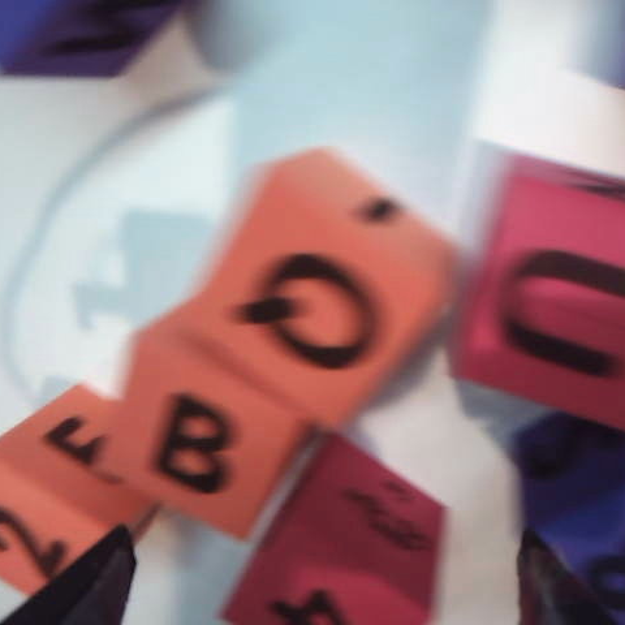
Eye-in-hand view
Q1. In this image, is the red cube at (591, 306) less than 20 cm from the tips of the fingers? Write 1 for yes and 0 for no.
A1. 1

